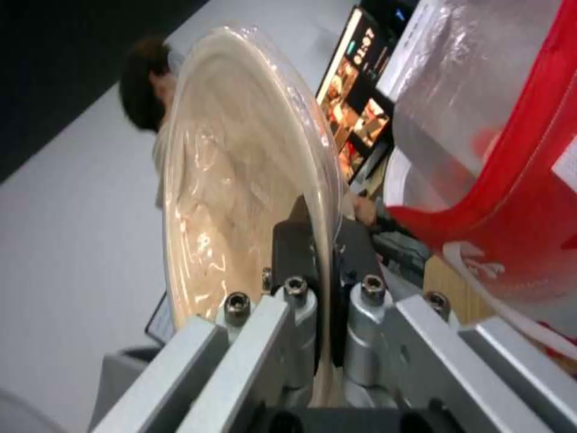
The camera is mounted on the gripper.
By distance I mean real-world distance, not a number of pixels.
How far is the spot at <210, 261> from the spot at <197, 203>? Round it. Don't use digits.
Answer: Three centimetres.
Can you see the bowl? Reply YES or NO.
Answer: YES.
